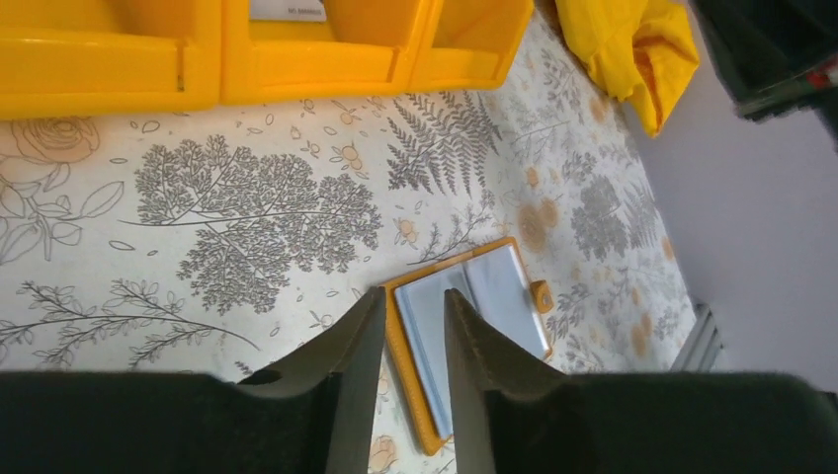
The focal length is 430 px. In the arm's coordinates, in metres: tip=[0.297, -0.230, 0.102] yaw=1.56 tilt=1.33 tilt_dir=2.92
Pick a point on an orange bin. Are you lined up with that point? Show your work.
Orange bin: pixel (100, 56)
Spot straight below the gripper: (296, 329)
Gap right in the image ≈ -0.105 m
Gap up in the image ≈ 0.074 m
Image right, in the arm's axes = (cos(yaw), sin(yaw)) = (cos(1.56), sin(1.56)) = (0.011, 1.000)
Image up, in the arm's axes = (-sin(yaw), cos(yaw)) = (-1.000, 0.011)
Move = gap right × image right + gap up × image up = -0.105 × (0.011, 1.000) + 0.074 × (-1.000, 0.011) = (-0.075, -0.104) m
Goal = tip + move = (0.297, -0.230) + (-0.075, -0.104) = (0.222, -0.334) m
Length of the move = √((-0.075)² + (-0.104)²) = 0.128 m
Lined up (within 0.02 m)? 0.128 ≥ 0.02, so no
